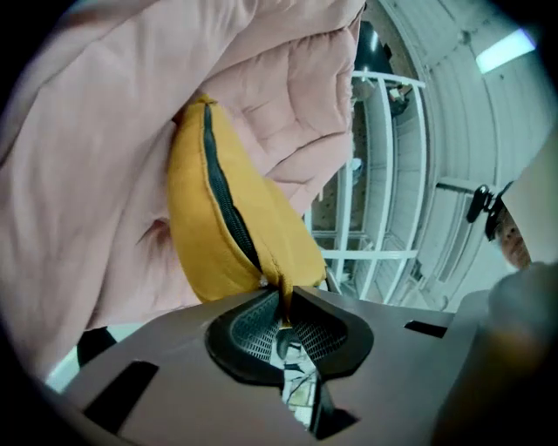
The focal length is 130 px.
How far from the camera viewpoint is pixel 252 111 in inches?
11.17

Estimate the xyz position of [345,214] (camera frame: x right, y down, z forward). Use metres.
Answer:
(0.686, -0.082, 1.354)

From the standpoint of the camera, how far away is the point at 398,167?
147.1 centimetres

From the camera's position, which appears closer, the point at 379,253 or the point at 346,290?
the point at 379,253

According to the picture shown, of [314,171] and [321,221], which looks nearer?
[314,171]

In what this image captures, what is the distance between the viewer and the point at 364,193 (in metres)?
1.784

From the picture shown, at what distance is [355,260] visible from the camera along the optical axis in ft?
7.049

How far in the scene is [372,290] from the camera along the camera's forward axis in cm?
208.3

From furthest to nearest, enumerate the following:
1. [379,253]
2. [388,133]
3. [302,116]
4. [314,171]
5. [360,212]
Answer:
1. [360,212]
2. [379,253]
3. [388,133]
4. [314,171]
5. [302,116]

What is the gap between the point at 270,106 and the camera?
290 millimetres

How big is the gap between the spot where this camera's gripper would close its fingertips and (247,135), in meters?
0.395

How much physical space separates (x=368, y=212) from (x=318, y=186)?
1692mm

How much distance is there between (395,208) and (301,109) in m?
2.143

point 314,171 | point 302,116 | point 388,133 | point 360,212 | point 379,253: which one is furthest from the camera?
point 360,212

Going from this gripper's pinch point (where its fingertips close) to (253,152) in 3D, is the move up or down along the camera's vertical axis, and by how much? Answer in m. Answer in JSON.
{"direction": "up", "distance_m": 0.276}

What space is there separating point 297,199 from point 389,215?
2071mm

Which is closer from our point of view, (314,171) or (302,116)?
(302,116)

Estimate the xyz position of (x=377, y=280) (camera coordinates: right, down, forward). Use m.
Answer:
(1.716, 1.046, 1.963)

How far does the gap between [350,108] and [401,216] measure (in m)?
1.849

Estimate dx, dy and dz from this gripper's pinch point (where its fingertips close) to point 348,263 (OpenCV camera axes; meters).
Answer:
(1.187, 0.701, 2.093)

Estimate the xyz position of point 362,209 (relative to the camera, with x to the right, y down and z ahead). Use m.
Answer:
(1.240, -0.199, 1.872)

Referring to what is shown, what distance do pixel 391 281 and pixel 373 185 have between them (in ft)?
4.608

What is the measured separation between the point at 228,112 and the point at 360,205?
82.17 inches

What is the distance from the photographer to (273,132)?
36.8 centimetres

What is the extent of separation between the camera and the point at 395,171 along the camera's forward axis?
5.023 ft

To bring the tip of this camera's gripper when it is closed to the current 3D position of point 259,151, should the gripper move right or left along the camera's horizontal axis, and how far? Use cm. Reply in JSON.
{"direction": "left", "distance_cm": 8.4}

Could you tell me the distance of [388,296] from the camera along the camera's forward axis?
1.506m
